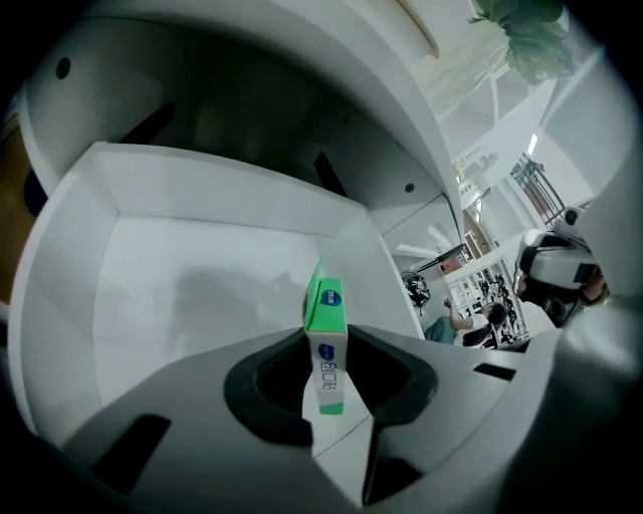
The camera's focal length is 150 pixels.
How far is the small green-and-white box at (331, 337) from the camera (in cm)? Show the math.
Real size: about 2.4 cm
Edge pixels: (307, 337), (347, 337)
Size in pixels = 347 - 307 = 40 px
Depth = focal length * real size / size in pixels = 150 * 2.4 / 40 = 9.0 cm
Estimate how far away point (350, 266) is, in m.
0.241
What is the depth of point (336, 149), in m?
0.315
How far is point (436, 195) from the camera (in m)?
0.170
